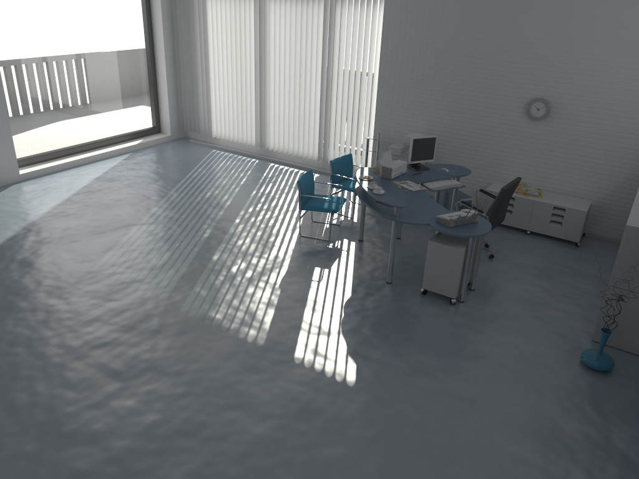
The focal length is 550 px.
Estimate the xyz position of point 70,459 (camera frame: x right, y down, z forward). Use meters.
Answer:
(-1.60, 1.42, 3.56)

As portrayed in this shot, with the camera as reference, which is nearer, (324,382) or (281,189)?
(324,382)

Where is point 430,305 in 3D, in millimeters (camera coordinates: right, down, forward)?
(1099, 649, 5458)

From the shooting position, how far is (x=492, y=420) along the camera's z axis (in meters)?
4.04

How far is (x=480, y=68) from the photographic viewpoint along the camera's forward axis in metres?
7.19

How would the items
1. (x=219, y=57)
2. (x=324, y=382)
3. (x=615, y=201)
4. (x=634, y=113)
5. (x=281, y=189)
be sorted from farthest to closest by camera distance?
(x=219, y=57), (x=281, y=189), (x=615, y=201), (x=634, y=113), (x=324, y=382)

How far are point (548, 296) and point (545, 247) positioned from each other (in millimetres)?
1251

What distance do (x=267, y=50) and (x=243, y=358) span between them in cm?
599

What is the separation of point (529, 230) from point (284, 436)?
4.64m

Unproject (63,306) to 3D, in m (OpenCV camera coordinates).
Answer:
(-2.39, 0.63, 5.18)

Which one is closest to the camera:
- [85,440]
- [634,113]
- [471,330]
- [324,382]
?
[85,440]

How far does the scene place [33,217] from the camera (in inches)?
275

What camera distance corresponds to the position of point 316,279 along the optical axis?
19.2 feet

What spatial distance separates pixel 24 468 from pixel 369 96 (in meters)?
6.58

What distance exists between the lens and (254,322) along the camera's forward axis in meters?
5.07

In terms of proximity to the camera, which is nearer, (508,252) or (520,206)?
(508,252)

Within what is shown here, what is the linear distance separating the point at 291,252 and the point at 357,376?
2.26 metres

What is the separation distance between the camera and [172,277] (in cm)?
575

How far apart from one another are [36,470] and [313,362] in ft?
6.87

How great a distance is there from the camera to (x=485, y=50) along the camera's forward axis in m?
7.08

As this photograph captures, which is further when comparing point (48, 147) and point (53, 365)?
point (48, 147)

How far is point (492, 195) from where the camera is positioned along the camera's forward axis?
6.49 metres

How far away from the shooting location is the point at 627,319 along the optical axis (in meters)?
4.78
